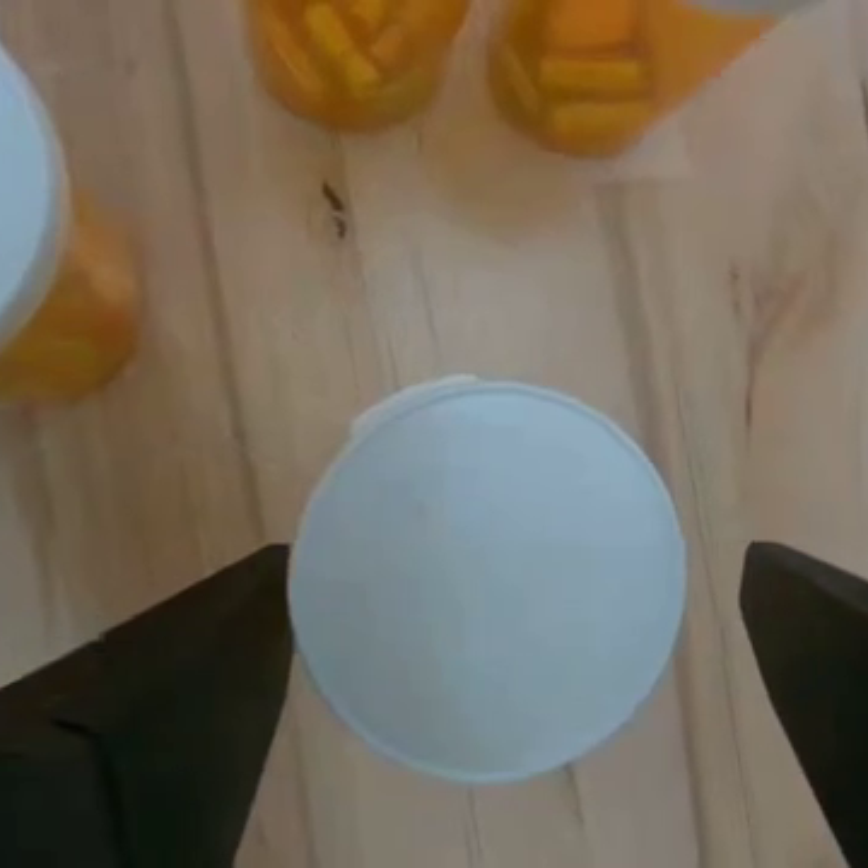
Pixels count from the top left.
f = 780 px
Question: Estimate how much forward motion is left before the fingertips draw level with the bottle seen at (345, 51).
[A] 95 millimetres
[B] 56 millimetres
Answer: B

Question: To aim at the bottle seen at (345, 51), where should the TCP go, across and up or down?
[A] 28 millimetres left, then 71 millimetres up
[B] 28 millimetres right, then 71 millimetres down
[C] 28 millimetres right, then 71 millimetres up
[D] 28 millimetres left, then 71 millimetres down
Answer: A

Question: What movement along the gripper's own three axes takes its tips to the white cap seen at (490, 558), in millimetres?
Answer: 6 millimetres left, then 15 millimetres up, then 23 millimetres back

